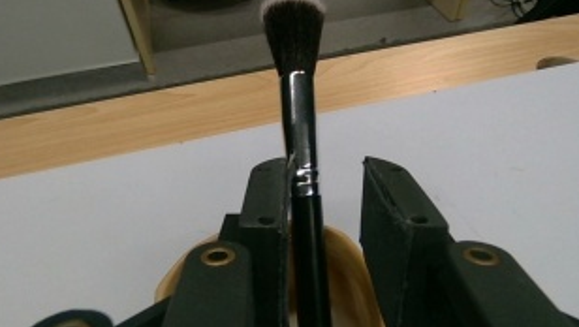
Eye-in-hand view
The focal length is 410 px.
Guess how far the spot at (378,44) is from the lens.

About 1.487 m.

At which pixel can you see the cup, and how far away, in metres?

(361,305), 0.130 m

